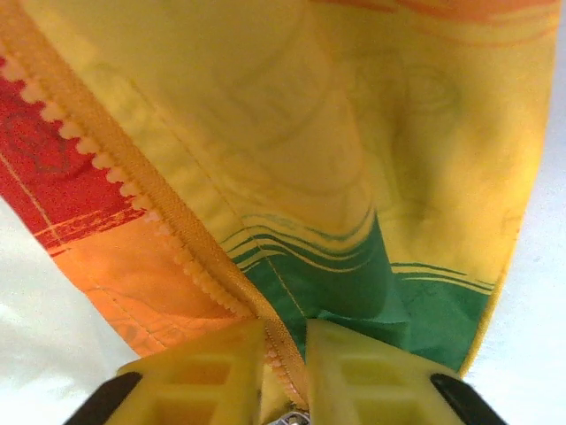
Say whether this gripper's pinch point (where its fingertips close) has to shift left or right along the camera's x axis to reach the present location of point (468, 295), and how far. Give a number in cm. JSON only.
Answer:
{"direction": "right", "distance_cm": 4.4}

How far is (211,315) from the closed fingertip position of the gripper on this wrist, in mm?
23

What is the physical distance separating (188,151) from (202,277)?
0.100 ft

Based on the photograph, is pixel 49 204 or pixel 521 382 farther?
pixel 521 382

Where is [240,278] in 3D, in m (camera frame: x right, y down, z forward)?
(-0.009, 0.015, 0.077)

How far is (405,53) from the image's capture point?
0.061 metres

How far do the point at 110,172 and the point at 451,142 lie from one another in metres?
0.064

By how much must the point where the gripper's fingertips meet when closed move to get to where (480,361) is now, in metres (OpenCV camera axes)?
(0.063, 0.014, 0.017)

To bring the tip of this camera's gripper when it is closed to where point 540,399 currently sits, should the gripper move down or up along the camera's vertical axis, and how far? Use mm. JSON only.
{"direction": "down", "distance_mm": 31}

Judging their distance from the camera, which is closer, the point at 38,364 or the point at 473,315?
the point at 473,315

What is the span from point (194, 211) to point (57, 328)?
0.073m

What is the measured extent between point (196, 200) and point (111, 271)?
0.088 ft

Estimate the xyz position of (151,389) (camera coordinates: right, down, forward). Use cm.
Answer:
(-2.2, 3.0, 5.9)

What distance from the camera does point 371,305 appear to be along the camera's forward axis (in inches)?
3.13

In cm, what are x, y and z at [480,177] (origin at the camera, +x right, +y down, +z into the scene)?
(3.8, -0.7, 6.7)

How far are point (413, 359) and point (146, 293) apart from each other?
5.8 centimetres

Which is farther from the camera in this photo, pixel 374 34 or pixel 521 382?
pixel 521 382

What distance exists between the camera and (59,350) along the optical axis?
108 mm

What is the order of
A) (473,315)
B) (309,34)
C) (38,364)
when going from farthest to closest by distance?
(38,364) → (473,315) → (309,34)

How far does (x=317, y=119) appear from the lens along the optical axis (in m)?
0.059

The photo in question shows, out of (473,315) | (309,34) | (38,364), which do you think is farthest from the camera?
(38,364)

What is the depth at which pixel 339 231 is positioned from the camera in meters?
0.069

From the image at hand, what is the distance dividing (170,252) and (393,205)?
48 millimetres

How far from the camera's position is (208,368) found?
7.2 centimetres

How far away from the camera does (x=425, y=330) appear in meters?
0.089

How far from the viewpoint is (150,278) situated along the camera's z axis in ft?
0.250

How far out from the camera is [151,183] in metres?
0.064
